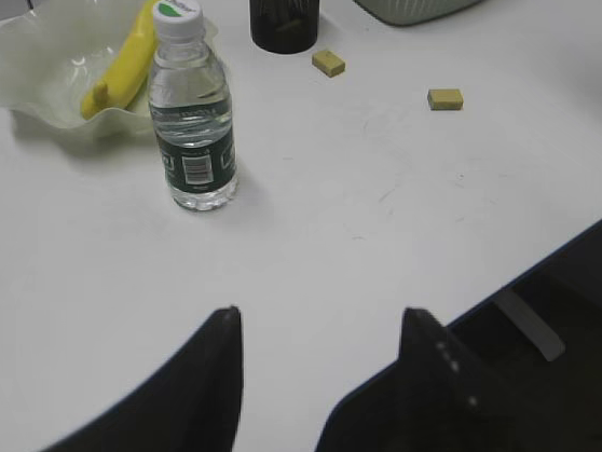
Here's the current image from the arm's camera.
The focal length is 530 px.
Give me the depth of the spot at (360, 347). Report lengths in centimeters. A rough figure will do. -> 38 centimeters
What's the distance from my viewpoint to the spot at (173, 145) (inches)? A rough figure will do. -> 15 inches
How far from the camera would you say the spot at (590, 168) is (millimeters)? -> 493 millimeters
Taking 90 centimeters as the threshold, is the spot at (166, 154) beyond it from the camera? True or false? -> False
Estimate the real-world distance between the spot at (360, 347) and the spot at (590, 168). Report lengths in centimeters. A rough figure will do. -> 29 centimeters
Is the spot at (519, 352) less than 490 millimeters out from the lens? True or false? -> False
